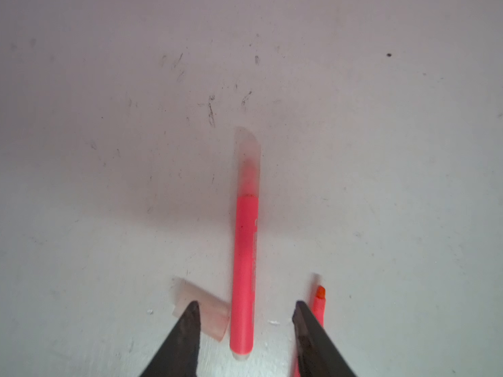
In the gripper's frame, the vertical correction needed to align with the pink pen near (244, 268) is 1.0 inches down.
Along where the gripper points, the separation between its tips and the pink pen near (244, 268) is 1.9 inches.
